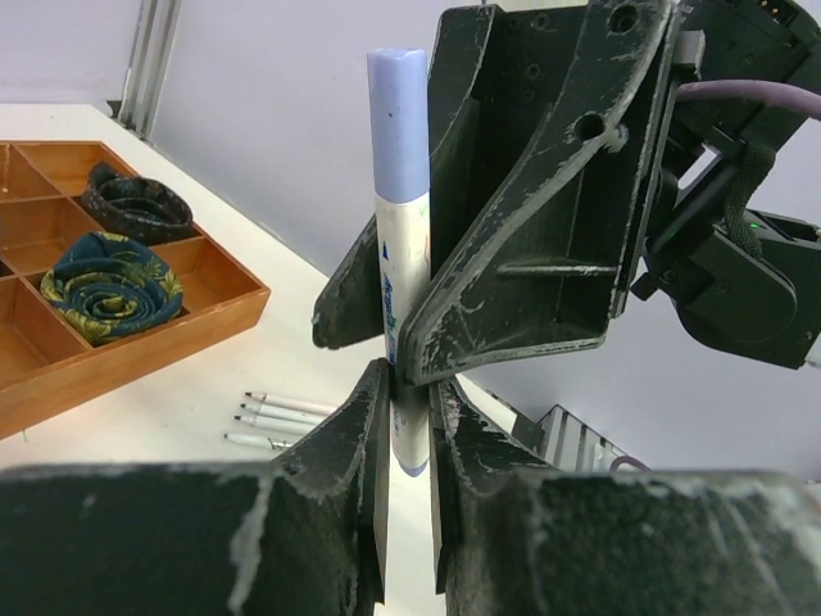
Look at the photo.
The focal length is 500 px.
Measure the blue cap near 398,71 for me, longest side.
about 0.030 m
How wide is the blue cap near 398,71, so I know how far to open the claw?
about 0.012 m
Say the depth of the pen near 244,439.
about 0.389 m
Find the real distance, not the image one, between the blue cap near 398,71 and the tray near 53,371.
about 0.317 m
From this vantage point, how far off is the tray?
about 0.307 m
